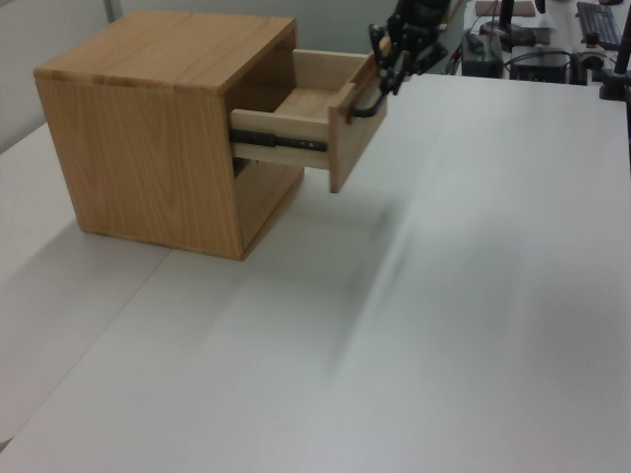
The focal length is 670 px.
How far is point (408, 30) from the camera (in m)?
1.04
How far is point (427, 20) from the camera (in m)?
1.00
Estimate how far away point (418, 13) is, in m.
0.99
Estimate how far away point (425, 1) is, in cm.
98.3
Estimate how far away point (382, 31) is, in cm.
104.5
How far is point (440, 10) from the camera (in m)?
0.99
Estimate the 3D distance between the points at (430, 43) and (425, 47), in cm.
1.0
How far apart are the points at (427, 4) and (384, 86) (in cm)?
15.4
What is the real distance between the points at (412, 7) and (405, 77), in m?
0.13
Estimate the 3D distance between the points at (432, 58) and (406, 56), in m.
0.04
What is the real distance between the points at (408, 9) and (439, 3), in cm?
4.5
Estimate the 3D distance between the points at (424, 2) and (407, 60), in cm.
10.5
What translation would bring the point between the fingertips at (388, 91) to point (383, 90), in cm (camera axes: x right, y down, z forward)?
-0.9, 0.1, -1.3
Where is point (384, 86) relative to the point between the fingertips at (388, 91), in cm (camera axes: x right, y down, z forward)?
-0.8, -0.3, -1.7
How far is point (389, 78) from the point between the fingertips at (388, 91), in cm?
3.1
